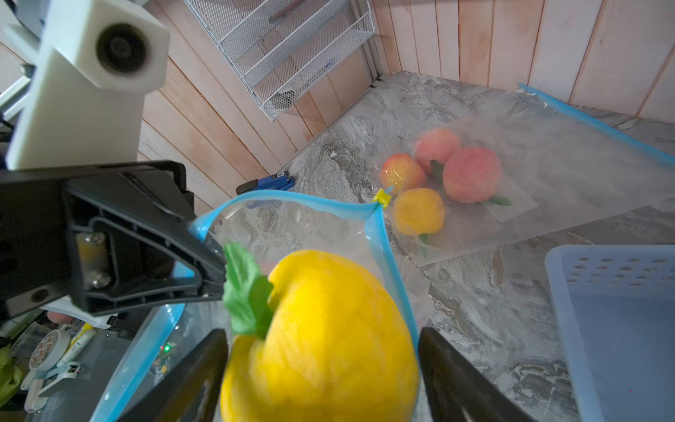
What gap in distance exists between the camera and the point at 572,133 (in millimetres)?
352

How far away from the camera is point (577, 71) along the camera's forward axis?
35.1cm

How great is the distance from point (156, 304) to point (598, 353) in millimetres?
378

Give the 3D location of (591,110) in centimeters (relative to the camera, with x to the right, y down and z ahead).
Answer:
(40.7, -13.7, 35.8)

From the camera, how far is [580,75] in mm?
352

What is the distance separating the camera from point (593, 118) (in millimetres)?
344

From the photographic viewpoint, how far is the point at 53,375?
65.2cm

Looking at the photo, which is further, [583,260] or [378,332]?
[583,260]

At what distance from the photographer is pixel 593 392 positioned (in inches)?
6.83

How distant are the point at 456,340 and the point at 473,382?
0.893ft

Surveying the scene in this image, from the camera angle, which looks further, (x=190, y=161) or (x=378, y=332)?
(x=190, y=161)

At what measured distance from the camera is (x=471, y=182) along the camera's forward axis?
0.335 meters

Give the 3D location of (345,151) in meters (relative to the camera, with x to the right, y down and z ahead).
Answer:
(0.054, -0.133, 0.596)

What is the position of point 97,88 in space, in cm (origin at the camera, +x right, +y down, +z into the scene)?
(-10.2, -5.0, 10.6)

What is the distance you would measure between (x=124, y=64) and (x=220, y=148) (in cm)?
63.7

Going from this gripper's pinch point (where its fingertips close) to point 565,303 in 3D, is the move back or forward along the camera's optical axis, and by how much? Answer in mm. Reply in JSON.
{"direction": "forward", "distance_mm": 106}

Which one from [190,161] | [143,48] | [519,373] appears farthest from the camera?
[190,161]

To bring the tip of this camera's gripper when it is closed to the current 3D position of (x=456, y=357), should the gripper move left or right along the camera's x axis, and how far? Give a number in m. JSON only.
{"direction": "right", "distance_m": 0.042}

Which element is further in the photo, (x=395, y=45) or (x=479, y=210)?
(x=395, y=45)

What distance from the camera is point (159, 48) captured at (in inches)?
4.03

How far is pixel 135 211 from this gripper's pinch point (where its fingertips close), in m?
0.097

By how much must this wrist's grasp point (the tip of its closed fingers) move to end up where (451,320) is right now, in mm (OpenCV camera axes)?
(163, 83, 206)

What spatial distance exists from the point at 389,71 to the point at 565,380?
28.27 inches

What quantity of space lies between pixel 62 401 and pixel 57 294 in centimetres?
85.3

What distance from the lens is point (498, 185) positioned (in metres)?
0.364

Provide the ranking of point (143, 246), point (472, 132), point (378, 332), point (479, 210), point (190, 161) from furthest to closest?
1. point (190, 161)
2. point (472, 132)
3. point (479, 210)
4. point (143, 246)
5. point (378, 332)

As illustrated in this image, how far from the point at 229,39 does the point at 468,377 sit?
2.110ft
